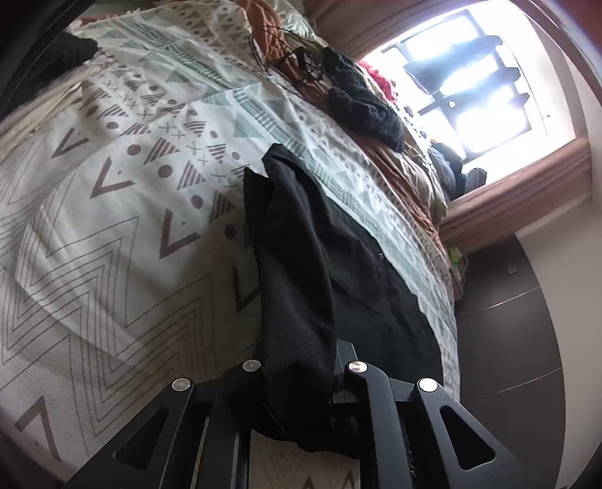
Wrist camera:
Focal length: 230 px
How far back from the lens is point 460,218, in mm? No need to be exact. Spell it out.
one thousand four hundred thirty-three millimetres
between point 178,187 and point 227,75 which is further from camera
point 227,75
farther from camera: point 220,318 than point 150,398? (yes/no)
yes
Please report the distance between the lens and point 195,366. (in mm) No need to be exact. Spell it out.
one hundred forty-five millimetres
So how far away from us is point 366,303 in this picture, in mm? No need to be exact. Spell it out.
three hundred three millimetres
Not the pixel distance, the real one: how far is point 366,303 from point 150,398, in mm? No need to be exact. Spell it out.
two hundred seventy-three millimetres
